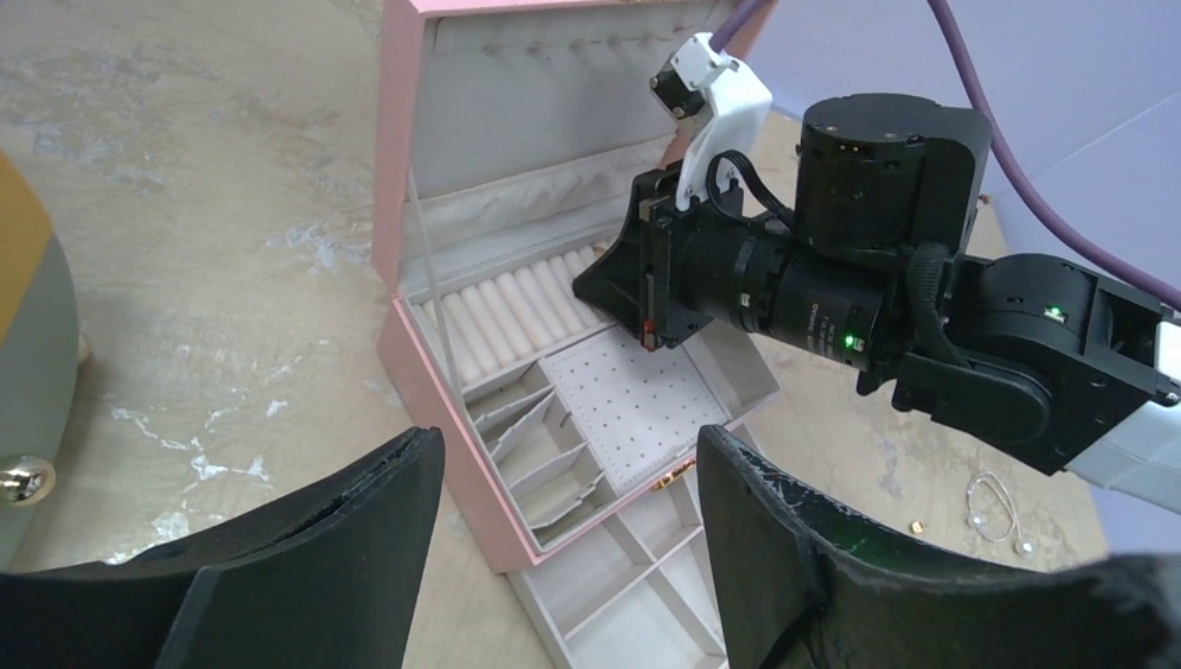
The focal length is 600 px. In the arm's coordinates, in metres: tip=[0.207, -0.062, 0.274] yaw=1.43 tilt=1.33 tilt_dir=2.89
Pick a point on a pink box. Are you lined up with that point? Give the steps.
Pink box: pixel (527, 124)
Spot straight below the gripper: (400, 562)
Offset right in the picture ≈ 0.011 m
Offset up in the picture ≈ 0.207 m
Picture right, in the arm's axes = (cos(yaw), sin(yaw)) = (cos(1.43), sin(1.43)) = (0.140, 0.990)
Picture up, in the arm's axes = (-sin(yaw), cos(yaw)) = (-0.990, 0.140)
Move = offset right × picture right + offset up × picture up = 0.011 × (0.140, 0.990) + 0.207 × (-0.990, 0.140) = (-0.203, 0.040) m
New position = tip + move = (0.207, -0.062) + (-0.203, 0.040) = (0.004, -0.022) m
Length of the move = √((-0.203)² + 0.040²) = 0.207 m
Lined up (within 0.02 m)? 0.207 ≥ 0.02, so no
